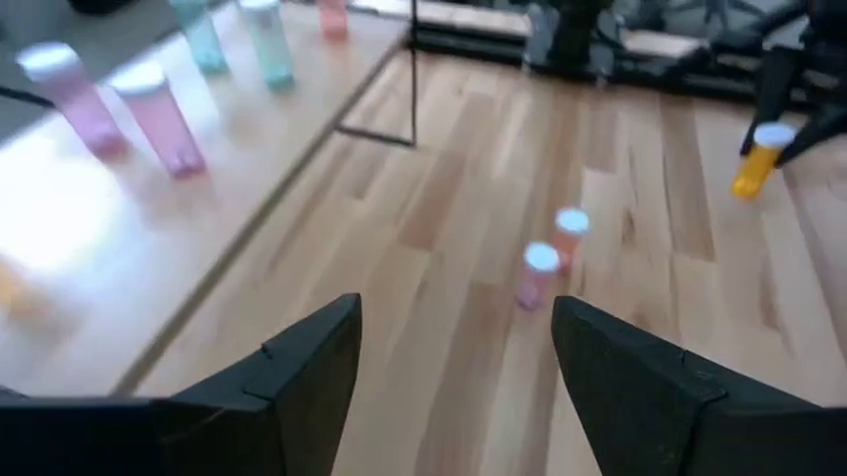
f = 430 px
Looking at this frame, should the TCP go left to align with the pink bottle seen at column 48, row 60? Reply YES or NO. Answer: YES.
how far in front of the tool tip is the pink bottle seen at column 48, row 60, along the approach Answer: 6.2 in from the fingertips.
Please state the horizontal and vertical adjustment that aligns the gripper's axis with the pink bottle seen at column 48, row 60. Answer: Move 8.7 in to the left and 2.7 in up.
